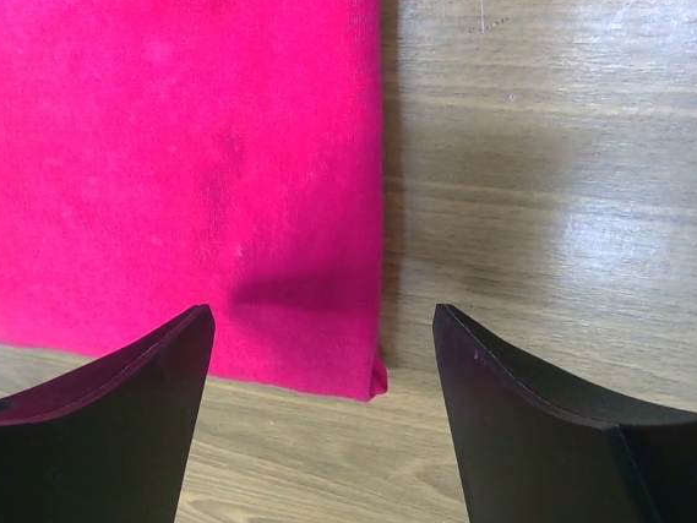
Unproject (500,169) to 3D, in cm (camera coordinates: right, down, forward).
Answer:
(4.5, -2.7, 14.2)

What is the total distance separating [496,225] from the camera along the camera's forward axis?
15.0 cm

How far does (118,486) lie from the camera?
0.087m

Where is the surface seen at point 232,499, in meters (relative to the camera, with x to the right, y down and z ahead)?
(-0.062, 0.125, 0.253)

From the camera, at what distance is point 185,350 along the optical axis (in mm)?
123

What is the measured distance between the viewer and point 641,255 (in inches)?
5.58

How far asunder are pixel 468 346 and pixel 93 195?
13.4 centimetres

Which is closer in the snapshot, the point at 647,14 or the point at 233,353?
the point at 647,14

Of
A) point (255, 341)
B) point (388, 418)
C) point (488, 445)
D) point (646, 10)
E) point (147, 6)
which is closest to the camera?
point (488, 445)

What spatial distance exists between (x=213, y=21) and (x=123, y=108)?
0.044m

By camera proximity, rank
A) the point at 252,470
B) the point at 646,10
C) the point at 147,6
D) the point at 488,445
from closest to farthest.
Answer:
the point at 488,445 → the point at 646,10 → the point at 147,6 → the point at 252,470

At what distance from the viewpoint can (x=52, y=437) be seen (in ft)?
0.221

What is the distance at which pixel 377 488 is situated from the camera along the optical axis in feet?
0.713

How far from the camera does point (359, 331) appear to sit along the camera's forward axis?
16.0 centimetres

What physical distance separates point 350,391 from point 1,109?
157 mm

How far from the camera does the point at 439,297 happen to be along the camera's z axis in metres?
0.167

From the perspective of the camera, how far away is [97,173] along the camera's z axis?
0.531 ft

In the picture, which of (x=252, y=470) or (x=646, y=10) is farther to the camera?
(x=252, y=470)

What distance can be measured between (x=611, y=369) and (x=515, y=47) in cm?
10.7

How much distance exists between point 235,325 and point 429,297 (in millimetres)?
68

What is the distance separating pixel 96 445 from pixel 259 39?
111 millimetres

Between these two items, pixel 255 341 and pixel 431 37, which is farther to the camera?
pixel 255 341

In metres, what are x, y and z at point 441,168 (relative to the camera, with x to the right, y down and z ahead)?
(0.028, -0.028, 0.147)
